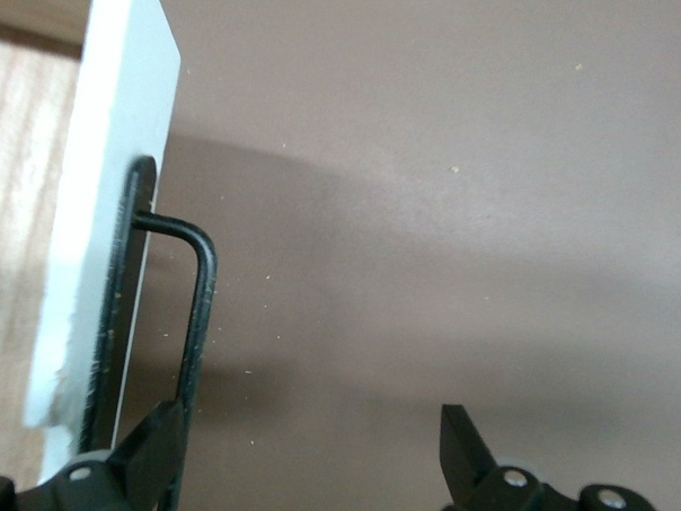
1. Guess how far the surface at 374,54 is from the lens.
It's 32.8 cm away.
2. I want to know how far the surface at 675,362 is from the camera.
37.7 cm from the camera.
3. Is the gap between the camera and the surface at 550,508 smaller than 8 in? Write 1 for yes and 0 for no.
1
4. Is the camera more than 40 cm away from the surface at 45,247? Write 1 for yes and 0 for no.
0
